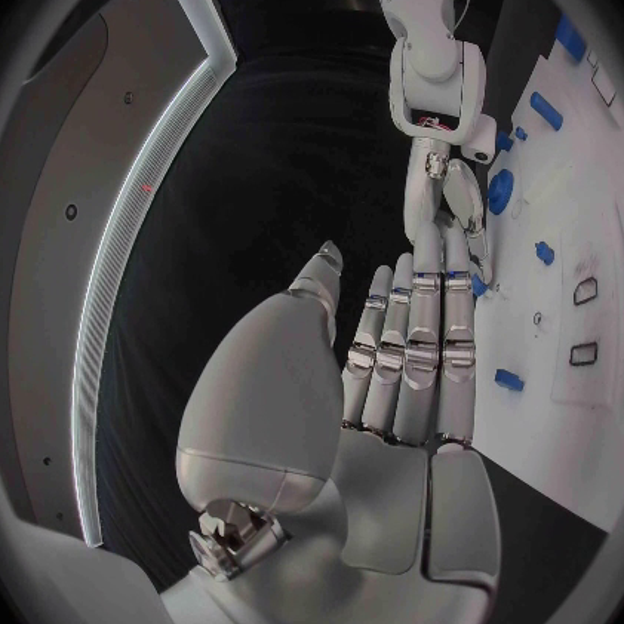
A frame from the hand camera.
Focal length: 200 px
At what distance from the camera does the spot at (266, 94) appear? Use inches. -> 34.6 inches or so.
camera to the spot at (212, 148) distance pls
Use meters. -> Roughly 0.894 meters.
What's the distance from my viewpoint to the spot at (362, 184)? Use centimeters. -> Depth: 65.4 centimeters.
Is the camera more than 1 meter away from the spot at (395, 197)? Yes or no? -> no
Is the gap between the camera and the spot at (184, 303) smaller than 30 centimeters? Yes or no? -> no
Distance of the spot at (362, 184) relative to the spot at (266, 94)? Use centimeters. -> They're about 80.4 centimeters apart.
